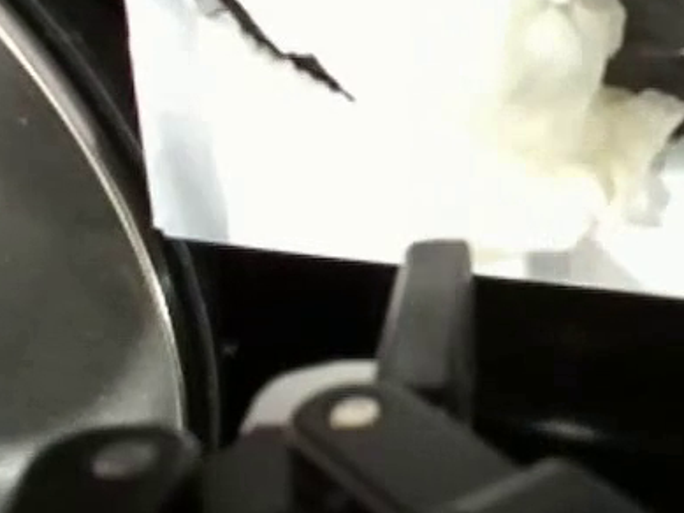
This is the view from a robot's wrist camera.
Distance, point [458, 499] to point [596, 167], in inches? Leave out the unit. 2.9
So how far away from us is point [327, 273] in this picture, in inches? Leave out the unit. 14.9
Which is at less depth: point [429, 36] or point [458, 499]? point [458, 499]
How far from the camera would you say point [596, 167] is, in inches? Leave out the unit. 6.5
